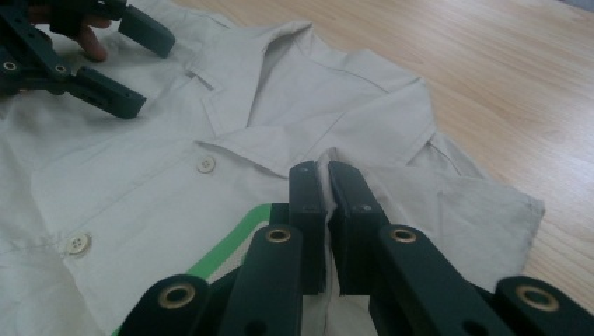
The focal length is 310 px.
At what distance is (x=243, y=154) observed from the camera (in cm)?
17.3

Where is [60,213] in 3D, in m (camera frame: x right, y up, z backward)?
(-0.125, -0.024, -0.161)

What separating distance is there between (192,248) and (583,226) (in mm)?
203

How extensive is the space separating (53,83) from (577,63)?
0.374 meters

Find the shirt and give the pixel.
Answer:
(391, 203)

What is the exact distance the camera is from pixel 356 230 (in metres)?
0.077

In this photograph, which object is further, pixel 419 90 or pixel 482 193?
pixel 419 90

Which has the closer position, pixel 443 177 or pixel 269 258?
pixel 269 258

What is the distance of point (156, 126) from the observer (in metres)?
0.203

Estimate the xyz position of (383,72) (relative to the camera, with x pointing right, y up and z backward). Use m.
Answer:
(0.062, 0.068, -0.217)

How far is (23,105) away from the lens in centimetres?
20.7

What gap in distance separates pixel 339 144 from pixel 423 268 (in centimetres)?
12.1

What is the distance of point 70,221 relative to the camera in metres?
0.158

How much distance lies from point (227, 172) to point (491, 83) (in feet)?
0.679

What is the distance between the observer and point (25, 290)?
13.2 centimetres

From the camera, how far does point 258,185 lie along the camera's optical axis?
16.7cm

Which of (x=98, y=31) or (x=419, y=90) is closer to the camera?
(x=419, y=90)

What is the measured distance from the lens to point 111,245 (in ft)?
0.496
